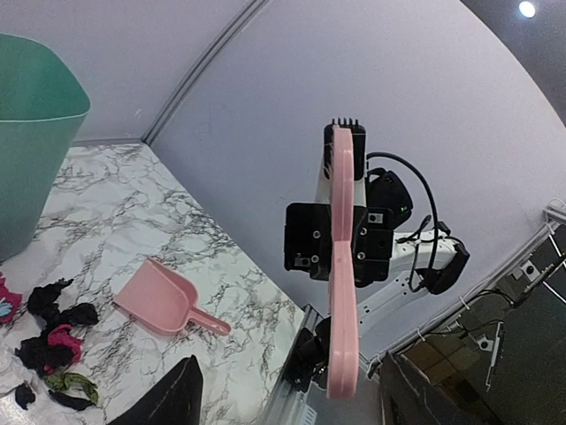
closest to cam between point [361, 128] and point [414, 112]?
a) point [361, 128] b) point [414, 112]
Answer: a) point [361, 128]
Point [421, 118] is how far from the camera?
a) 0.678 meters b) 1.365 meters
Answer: a) 0.678 meters
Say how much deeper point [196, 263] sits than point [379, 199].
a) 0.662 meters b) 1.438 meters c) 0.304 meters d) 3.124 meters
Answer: c) 0.304 meters
